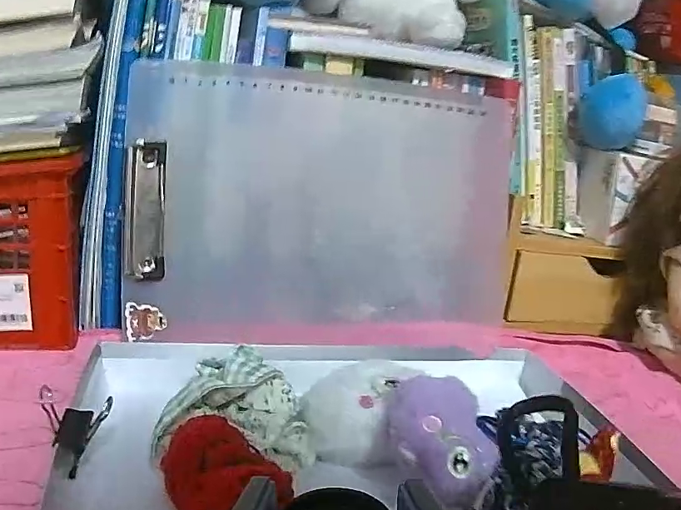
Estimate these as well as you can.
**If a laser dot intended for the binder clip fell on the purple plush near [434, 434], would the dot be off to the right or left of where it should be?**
Right

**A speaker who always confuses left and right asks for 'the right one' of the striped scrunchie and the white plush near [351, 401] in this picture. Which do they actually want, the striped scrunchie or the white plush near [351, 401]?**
The striped scrunchie

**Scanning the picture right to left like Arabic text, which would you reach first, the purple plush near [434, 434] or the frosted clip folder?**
The purple plush

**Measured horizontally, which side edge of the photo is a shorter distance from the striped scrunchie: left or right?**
Left

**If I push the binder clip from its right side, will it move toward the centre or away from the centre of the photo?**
Away from the centre

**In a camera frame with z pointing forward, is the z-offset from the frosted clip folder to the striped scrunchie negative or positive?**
Negative

